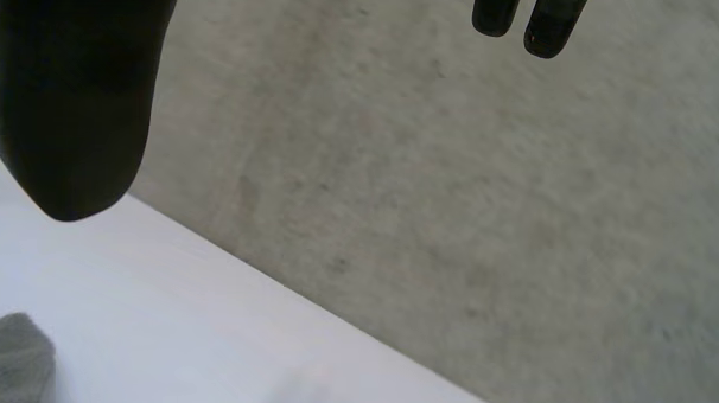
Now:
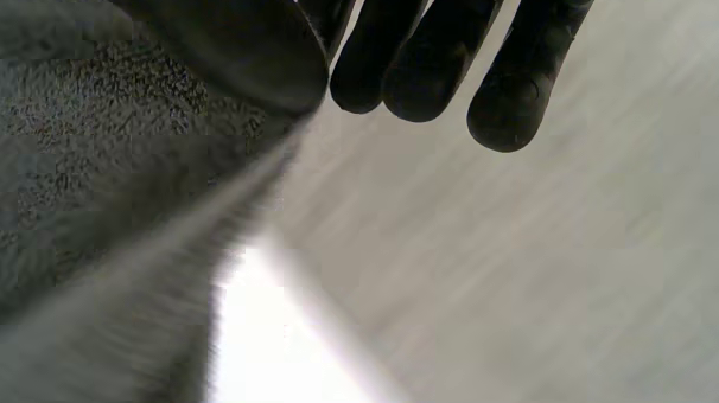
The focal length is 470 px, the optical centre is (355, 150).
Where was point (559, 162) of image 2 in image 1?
[428, 104]
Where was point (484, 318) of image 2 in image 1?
[408, 249]
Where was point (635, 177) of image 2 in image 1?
[487, 97]
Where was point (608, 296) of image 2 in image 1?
[494, 198]
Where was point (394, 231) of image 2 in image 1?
[313, 205]
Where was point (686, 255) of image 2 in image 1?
[539, 147]
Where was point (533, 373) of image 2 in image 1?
[458, 277]
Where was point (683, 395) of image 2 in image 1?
[564, 250]
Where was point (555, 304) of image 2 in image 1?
[458, 218]
